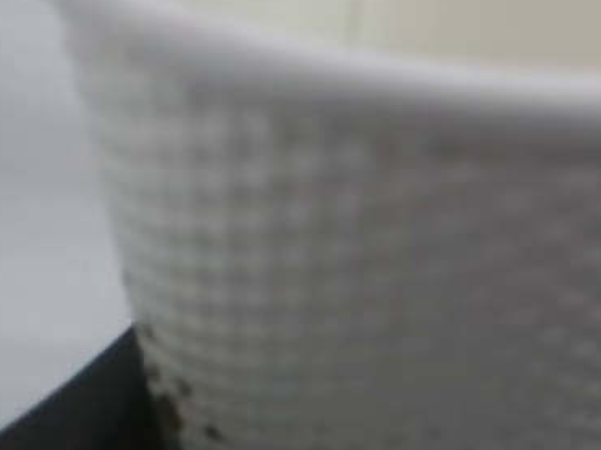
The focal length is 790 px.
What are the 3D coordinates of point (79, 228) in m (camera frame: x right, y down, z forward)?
(-0.069, 0.000, 0.262)

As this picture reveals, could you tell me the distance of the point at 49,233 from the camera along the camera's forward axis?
25.8 centimetres

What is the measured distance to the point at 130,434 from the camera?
0.261 feet

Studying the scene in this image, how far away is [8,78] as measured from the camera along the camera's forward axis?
0.323 m

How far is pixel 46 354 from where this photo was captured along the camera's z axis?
0.223 m

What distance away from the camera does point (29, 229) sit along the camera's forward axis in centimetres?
25.9

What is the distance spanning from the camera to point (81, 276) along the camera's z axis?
246 millimetres

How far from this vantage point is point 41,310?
0.234 m

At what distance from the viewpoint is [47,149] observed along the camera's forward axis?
11.46 inches

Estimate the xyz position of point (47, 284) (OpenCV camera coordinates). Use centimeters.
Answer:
(-7.2, 1.7, 24.2)

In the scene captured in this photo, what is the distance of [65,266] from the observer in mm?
248
